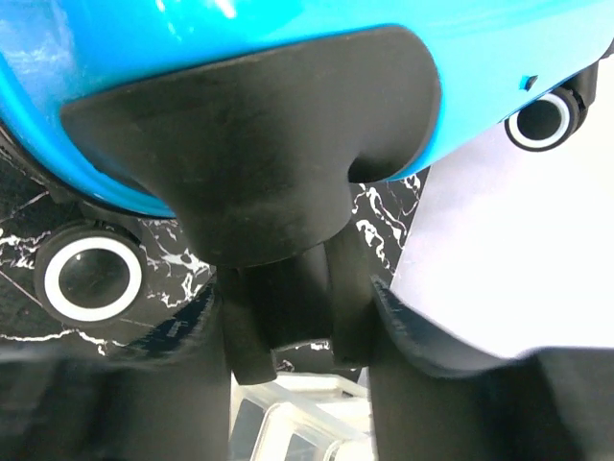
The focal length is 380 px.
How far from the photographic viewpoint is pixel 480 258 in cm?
44.1

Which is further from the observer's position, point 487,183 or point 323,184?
point 487,183

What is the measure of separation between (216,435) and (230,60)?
8.7cm

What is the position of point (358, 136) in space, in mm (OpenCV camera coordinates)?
(11, -22, 85)

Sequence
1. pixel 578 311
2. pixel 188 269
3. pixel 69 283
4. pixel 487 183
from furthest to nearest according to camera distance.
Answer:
pixel 487 183 → pixel 578 311 → pixel 188 269 → pixel 69 283

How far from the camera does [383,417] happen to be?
0.112 metres

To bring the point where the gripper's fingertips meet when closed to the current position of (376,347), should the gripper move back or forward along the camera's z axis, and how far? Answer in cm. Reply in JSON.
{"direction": "back", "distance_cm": 3.5}

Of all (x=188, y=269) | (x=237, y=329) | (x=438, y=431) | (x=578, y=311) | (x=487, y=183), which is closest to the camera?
(x=438, y=431)

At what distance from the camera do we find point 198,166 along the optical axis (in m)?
0.072

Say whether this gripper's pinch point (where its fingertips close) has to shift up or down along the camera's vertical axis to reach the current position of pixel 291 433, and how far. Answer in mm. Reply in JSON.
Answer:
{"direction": "down", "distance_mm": 119}

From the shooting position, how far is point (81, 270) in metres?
0.197

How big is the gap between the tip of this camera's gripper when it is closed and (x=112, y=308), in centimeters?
12.5

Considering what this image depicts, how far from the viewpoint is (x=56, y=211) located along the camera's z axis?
226mm

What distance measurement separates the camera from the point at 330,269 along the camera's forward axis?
0.109 metres

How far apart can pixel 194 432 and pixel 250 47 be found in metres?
0.075

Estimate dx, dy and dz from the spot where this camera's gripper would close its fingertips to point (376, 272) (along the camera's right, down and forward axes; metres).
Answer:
(0.084, 0.028, 0.323)

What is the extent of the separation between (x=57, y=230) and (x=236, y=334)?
18.3 cm

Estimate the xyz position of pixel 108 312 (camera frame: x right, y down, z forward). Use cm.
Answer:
(-11.2, 4.3, 20.7)

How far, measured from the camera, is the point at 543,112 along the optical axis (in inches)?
11.99

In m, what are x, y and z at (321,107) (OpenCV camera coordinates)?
(0.002, -0.025, 0.073)

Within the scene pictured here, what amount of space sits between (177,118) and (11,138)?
81 millimetres

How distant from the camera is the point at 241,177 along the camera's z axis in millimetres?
74

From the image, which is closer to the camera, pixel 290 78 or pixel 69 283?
pixel 290 78

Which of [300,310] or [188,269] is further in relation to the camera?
[188,269]

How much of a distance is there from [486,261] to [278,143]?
0.422 m

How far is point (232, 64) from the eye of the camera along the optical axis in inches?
2.46

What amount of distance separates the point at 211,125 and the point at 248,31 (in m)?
0.017
